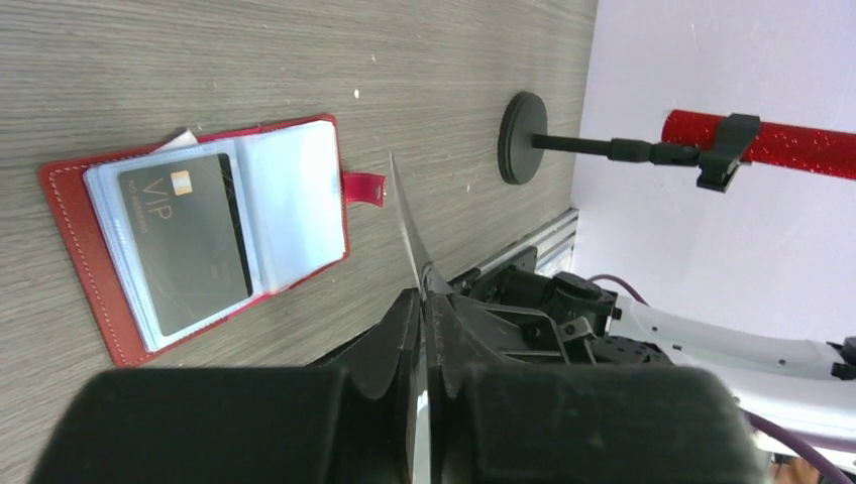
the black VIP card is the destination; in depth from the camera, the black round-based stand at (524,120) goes closer
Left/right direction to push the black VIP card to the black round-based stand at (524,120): right.
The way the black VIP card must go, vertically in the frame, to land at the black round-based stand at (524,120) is up.
